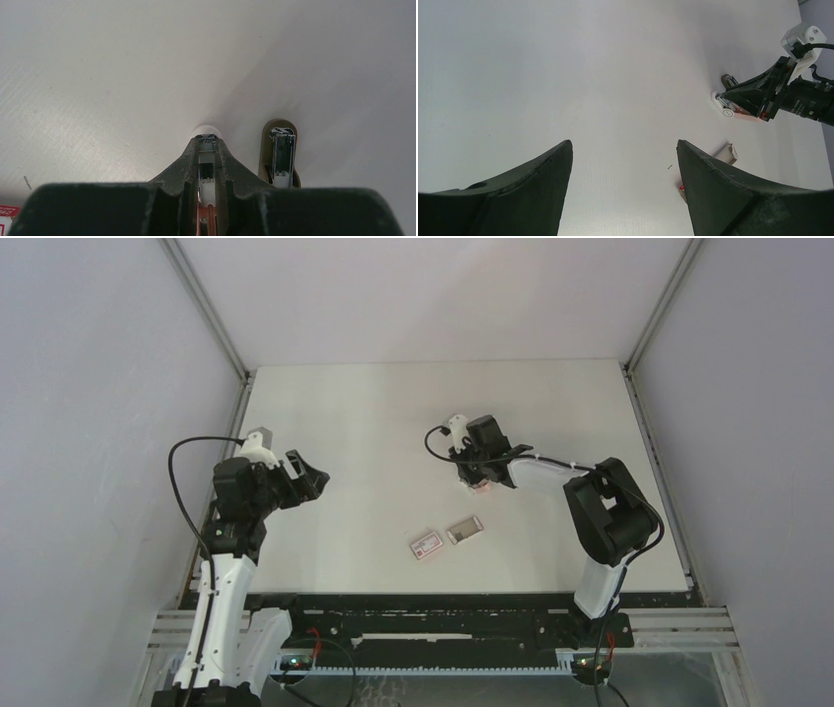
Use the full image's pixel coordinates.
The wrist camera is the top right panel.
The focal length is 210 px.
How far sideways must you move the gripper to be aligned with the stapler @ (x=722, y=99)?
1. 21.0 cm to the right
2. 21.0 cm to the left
1. 21.0 cm to the right
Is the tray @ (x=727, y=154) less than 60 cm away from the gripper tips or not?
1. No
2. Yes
2. Yes
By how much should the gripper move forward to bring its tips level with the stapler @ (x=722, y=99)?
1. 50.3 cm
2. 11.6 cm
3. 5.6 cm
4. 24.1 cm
4. 24.1 cm
